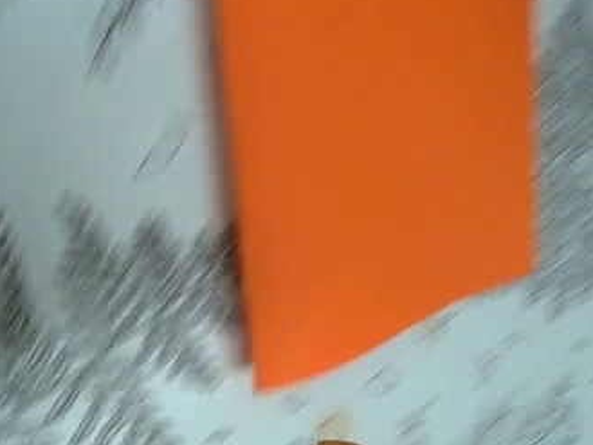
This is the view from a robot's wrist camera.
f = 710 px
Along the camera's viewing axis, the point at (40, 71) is 11.0 centimeters out.
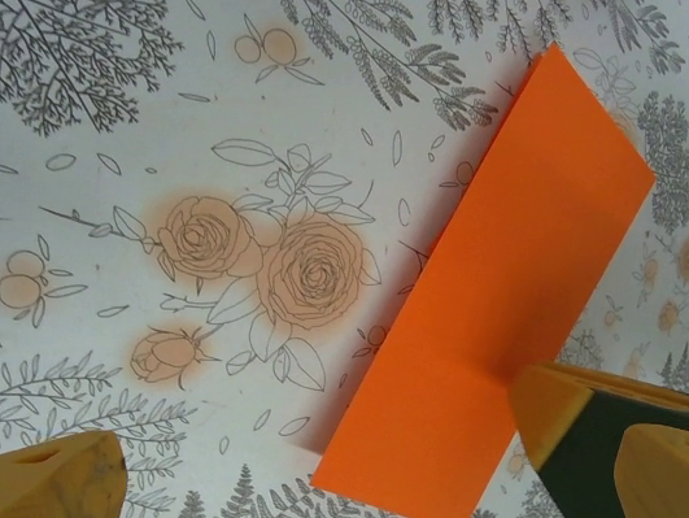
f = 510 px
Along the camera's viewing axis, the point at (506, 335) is 22.4 centimeters out.
